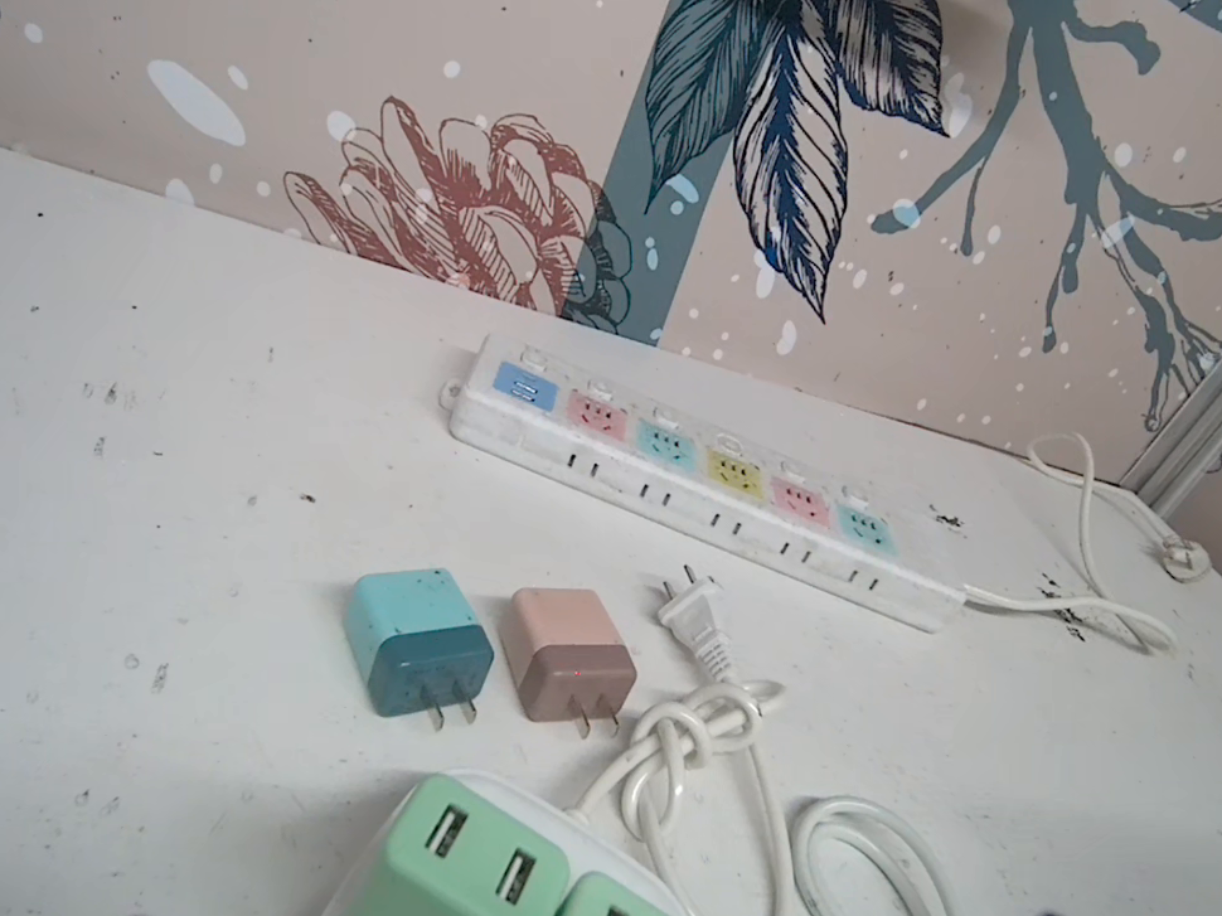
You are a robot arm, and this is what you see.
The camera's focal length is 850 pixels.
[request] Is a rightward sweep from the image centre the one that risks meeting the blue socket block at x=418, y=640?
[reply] no
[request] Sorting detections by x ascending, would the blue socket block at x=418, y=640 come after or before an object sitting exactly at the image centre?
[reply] before
